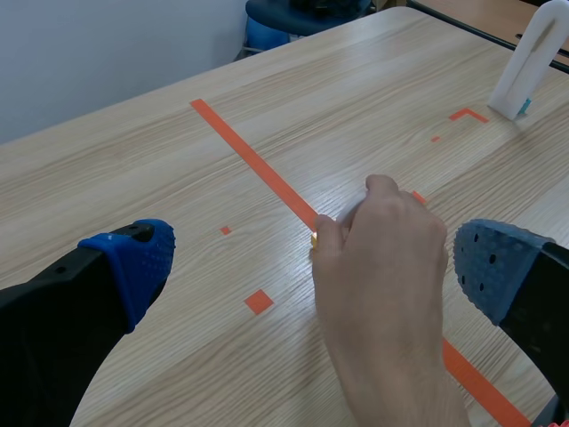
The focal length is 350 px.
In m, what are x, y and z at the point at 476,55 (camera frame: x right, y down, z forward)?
(0.331, -0.290, 0.607)

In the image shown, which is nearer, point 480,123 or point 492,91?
point 480,123

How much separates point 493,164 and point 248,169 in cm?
30.9

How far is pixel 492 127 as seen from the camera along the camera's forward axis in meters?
0.484

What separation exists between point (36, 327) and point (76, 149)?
0.458 m

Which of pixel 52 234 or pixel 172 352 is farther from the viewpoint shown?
pixel 52 234

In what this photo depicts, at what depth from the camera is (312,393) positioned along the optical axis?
0.903 feet

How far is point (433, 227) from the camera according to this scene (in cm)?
21.8

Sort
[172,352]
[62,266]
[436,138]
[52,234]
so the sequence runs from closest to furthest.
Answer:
[62,266] < [172,352] < [52,234] < [436,138]

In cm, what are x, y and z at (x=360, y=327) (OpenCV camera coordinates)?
(4.1, 6.0, 19.4)

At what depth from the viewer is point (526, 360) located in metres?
0.291

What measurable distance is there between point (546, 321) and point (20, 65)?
1115 millimetres

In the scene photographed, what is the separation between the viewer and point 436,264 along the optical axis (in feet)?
0.684

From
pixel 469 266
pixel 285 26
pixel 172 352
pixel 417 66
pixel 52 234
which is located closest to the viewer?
pixel 469 266

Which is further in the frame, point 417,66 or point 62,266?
point 417,66

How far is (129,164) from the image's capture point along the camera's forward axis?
43.3 cm

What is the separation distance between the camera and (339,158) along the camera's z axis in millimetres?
442

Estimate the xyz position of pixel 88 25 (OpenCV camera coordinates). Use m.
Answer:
(-0.551, -0.541, 0.956)

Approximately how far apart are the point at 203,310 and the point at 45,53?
3.068 ft

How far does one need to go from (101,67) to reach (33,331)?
120.2 cm

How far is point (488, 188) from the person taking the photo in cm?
41.3

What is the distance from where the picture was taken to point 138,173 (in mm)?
424

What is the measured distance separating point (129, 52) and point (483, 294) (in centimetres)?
128.6
